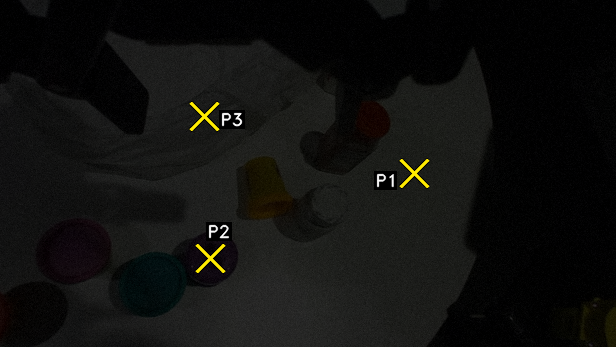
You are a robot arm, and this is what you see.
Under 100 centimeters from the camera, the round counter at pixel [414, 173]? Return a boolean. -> true
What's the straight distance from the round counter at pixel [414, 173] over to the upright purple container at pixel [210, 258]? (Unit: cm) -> 30.1
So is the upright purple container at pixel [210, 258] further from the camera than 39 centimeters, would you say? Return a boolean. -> false
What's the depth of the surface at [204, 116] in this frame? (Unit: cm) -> 33.9
